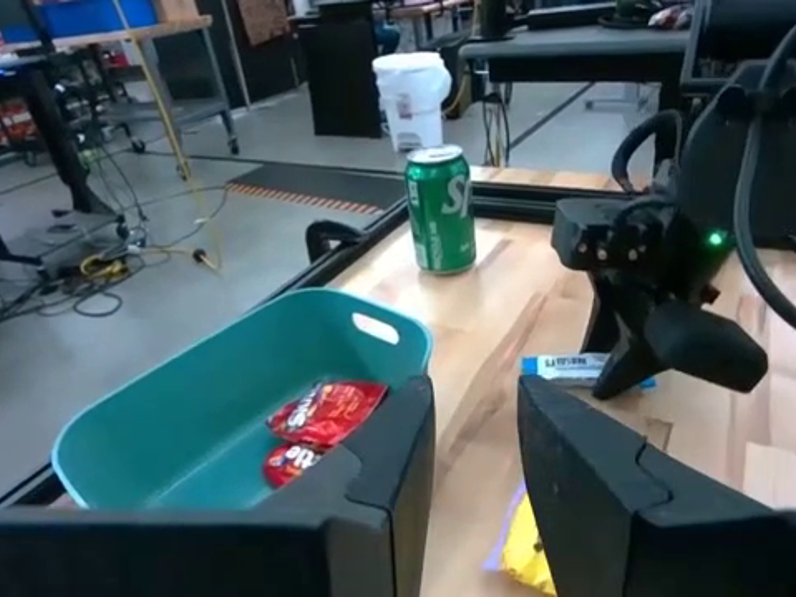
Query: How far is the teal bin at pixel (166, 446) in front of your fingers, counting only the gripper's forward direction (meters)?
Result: 0.205 m from the fingertips.
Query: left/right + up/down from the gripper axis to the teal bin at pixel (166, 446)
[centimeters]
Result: It's 18.5 cm left and 15.6 cm down.
